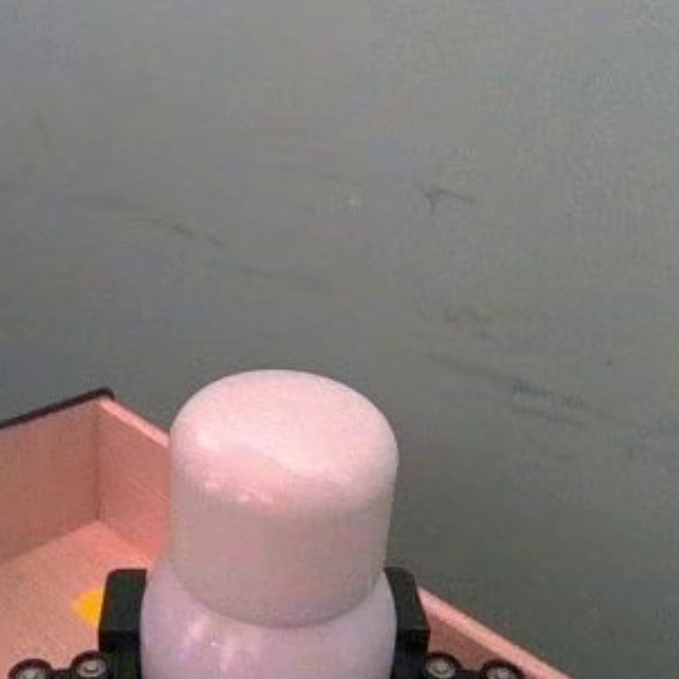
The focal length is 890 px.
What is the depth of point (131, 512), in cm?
33.2
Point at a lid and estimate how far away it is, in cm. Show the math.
Pixel: (281, 456)
Edge pixels: (283, 370), (283, 624)
Size in the image = 624 - 370 = 254 px
Actual size ≈ 3.7 cm
Distance = focal length * actual size / size in the image = 890 * 3.7 / 254 = 13.0 cm
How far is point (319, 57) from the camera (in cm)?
32.1
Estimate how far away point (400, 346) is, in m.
0.331
